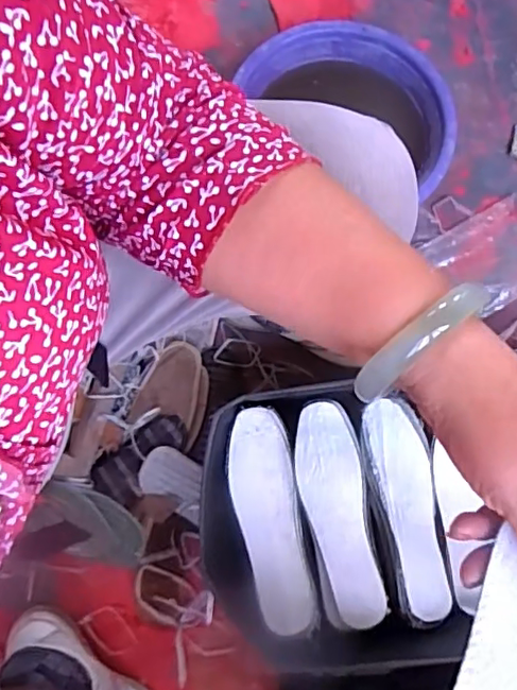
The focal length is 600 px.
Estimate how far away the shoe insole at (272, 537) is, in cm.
63.3
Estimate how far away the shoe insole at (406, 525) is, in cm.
65.1
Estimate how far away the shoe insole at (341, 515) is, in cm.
64.5
